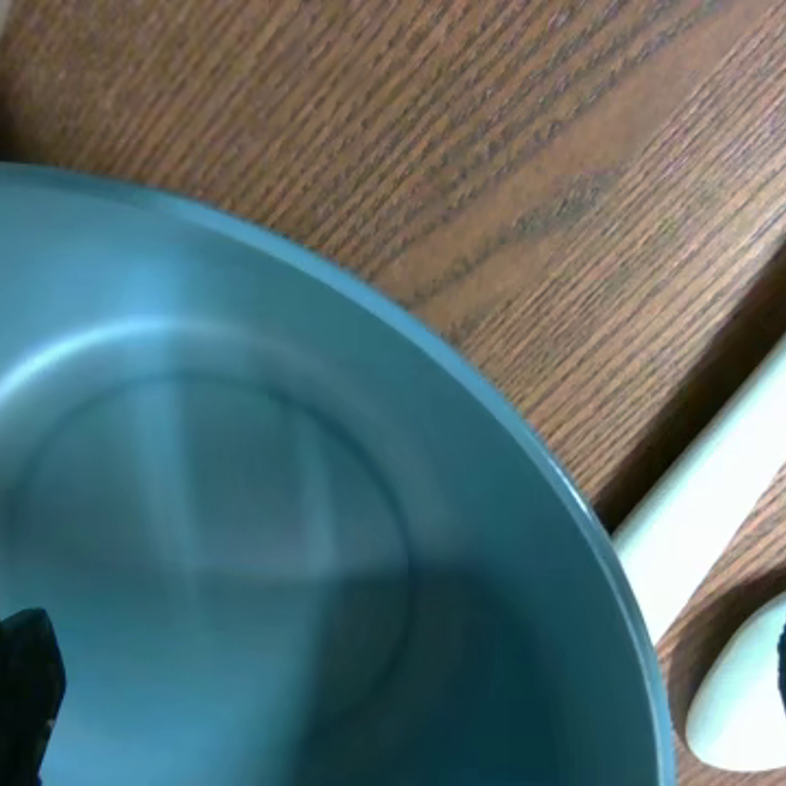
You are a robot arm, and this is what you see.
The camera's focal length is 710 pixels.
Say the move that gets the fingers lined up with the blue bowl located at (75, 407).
0.070 meters to the left / 0.005 meters up

